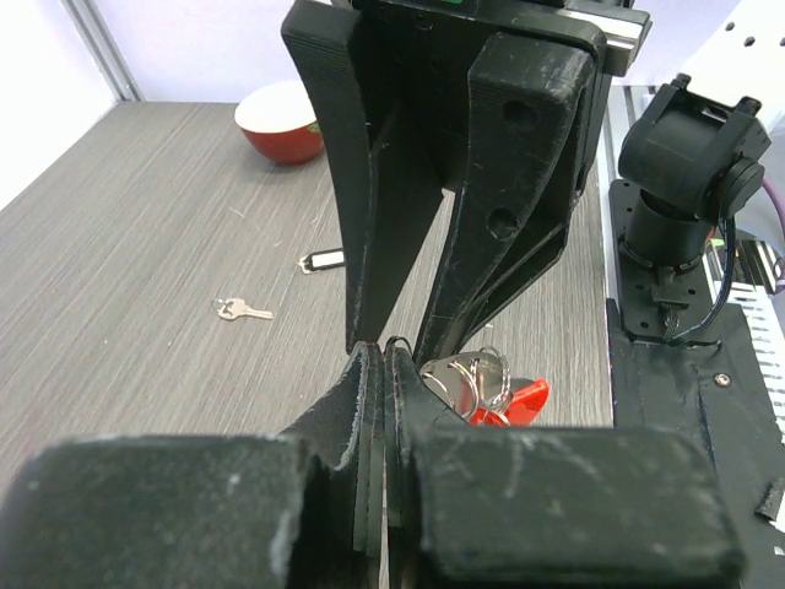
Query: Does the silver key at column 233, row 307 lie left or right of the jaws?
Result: left
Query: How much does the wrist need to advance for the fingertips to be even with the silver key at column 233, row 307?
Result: roughly 0.198 metres
